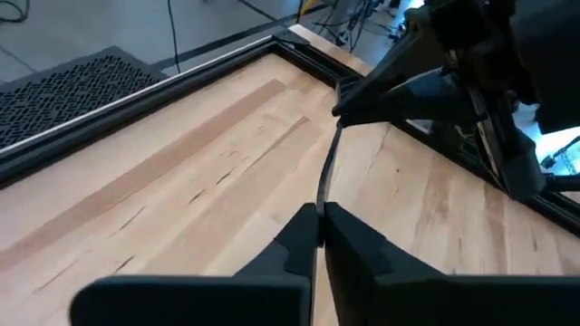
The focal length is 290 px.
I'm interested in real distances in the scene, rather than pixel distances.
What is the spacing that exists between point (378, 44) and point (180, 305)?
3.267 metres

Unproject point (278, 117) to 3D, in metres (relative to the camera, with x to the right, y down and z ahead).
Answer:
(-0.021, -0.074, 0.449)

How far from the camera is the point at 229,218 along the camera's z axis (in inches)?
12.17

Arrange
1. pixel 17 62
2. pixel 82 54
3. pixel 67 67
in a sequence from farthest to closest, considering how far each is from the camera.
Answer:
pixel 82 54
pixel 17 62
pixel 67 67

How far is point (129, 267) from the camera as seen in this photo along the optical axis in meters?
0.248

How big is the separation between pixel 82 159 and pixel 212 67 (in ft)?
0.758

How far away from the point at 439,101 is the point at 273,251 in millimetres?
147

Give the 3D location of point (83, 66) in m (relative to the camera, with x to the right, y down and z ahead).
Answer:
(-0.496, -0.236, 0.690)

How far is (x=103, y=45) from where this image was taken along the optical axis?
1.665m

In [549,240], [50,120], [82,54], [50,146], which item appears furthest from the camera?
[82,54]

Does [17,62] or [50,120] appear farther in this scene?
[17,62]

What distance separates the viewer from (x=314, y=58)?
58.3cm

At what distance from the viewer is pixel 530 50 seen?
11.0 centimetres

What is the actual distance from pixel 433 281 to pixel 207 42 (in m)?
2.278

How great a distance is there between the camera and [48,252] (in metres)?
0.236

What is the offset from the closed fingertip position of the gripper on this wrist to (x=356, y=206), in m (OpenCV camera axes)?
(0.072, 0.034, 0.270)

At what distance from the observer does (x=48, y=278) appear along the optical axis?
0.738 ft

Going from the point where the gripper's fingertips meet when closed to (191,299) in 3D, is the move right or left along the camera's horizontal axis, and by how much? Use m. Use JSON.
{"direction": "left", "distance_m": 0.022}

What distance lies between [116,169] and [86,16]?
81.36 inches

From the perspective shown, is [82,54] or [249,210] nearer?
[249,210]

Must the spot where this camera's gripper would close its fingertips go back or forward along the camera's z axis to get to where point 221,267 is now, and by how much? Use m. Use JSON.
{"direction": "forward", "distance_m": 0.164}

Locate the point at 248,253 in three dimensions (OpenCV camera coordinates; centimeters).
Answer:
(-4.3, 8.7, 29.1)

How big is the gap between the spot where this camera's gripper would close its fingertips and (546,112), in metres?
0.101

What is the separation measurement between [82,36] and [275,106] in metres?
1.796

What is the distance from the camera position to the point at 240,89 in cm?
46.3

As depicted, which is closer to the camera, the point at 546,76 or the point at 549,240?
the point at 546,76

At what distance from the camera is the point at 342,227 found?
0.267ft
